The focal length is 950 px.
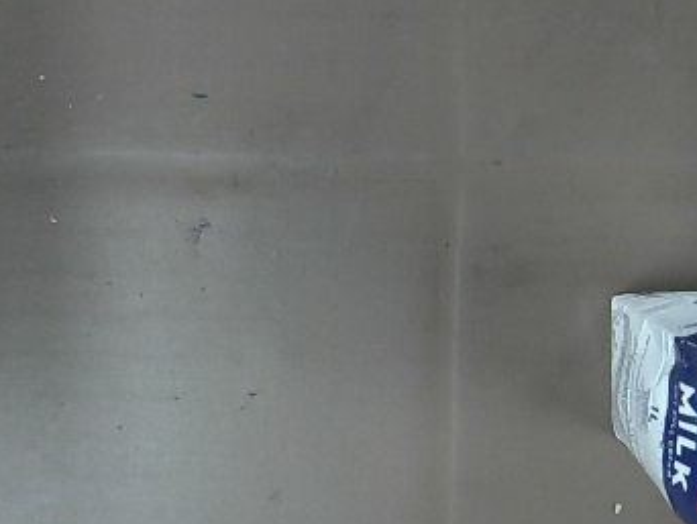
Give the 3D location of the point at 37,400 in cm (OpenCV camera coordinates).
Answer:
(-15.1, 6.8, 46.8)

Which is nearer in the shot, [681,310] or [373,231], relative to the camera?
[681,310]

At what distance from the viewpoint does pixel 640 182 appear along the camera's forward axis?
1.450ft

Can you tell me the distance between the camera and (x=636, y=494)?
0.453 metres

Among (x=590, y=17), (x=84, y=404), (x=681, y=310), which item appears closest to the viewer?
(x=681, y=310)

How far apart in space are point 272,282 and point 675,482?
0.210 meters

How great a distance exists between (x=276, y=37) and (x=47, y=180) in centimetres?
12.6

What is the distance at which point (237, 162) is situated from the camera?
45.3 cm

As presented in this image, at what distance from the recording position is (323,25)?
1.462ft

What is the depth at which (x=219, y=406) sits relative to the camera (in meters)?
0.462

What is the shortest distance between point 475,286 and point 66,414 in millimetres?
209

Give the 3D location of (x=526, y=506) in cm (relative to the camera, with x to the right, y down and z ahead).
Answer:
(8.8, 12.1, 45.7)

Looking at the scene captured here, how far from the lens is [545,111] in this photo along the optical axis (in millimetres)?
442

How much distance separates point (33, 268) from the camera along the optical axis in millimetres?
463

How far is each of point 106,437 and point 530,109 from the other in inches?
10.14

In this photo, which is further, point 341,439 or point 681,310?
point 341,439

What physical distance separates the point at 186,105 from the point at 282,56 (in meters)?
0.050

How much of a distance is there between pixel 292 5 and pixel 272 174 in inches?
3.03

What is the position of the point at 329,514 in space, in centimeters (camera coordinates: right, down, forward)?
(-1.0, 12.5, 46.3)

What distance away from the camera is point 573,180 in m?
0.444

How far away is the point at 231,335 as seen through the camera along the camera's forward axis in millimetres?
459

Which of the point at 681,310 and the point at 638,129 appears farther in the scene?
the point at 638,129

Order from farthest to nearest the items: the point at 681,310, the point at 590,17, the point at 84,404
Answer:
the point at 84,404, the point at 590,17, the point at 681,310
